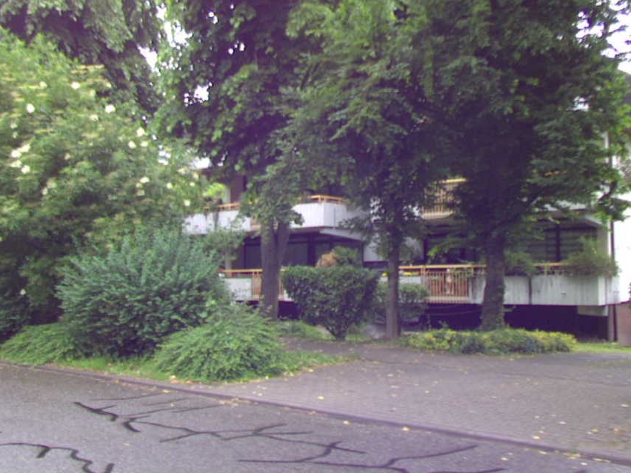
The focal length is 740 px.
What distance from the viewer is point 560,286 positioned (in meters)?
22.1

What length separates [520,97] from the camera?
528 inches

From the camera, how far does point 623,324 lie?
24.7 metres

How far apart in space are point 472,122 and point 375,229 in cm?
267

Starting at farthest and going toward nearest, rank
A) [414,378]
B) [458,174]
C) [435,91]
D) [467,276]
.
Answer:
[467,276]
[458,174]
[435,91]
[414,378]

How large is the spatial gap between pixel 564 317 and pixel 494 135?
496 inches

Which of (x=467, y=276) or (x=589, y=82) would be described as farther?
(x=467, y=276)

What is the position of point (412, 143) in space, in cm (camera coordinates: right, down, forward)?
(183, -170, 1410)

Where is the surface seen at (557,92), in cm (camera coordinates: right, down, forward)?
(444, -257, 1384)

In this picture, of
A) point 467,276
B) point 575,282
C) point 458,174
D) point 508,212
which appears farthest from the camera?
point 467,276

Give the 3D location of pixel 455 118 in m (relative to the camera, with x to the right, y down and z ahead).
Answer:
(2.68, -2.20, 14.39)

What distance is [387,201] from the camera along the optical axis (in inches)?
556

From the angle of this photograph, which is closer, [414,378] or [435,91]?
[414,378]

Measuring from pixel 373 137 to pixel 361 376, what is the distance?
14.4 ft

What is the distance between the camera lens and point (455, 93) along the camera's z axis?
47.4 feet

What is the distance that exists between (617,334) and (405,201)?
483 inches

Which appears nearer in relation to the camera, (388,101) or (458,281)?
(388,101)

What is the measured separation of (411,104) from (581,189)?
4088 millimetres

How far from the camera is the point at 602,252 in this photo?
71.1ft

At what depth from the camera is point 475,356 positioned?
1305cm

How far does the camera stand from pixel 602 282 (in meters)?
21.6

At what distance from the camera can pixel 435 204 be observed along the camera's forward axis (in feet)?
45.6

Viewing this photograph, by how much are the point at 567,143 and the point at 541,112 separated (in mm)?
705
